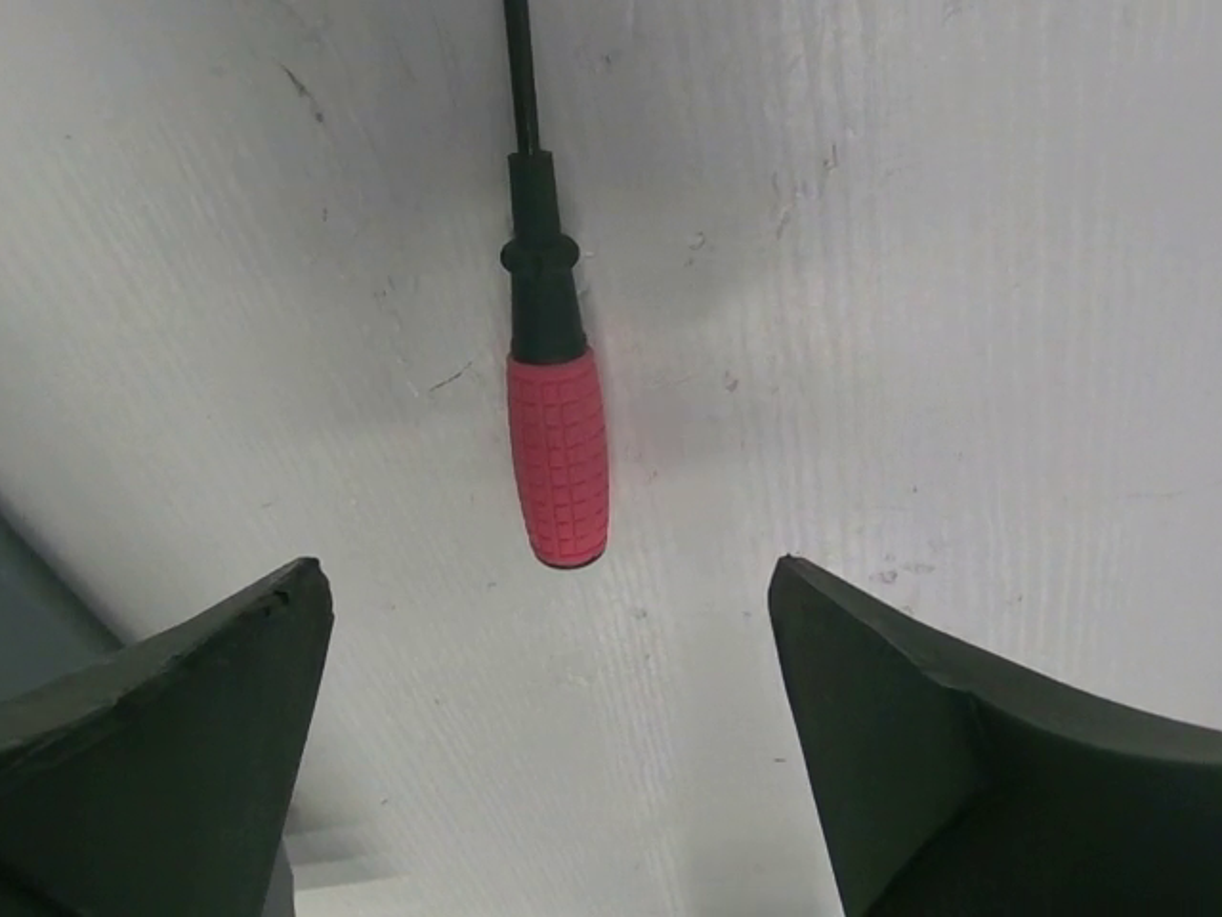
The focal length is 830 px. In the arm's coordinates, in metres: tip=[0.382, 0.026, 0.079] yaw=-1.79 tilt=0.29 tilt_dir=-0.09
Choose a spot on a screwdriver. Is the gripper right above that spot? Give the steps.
Screwdriver: pixel (554, 386)
Spot straight below the gripper: (560, 444)
Gap right in the picture: about -0.002 m
Gap up in the picture: about 0.013 m
Picture right, in the arm's axes = (cos(yaw), sin(yaw)) = (cos(-1.79), sin(-1.79)) = (-0.217, -0.976)
Picture up, in the arm's axes = (-sin(yaw), cos(yaw)) = (0.976, -0.217)
Move = gap right * picture right + gap up * picture up = -0.002 * (-0.217, -0.976) + 0.013 * (0.976, -0.217) = (0.013, -0.001) m
New position = tip + move = (0.382, 0.026) + (0.013, -0.001) = (0.395, 0.025) m
Length of the move = sqrt(0.013^2 + (-0.001)^2) = 0.013 m
Lined up (within 0.02 m)? 0.013 < 0.02, so yes
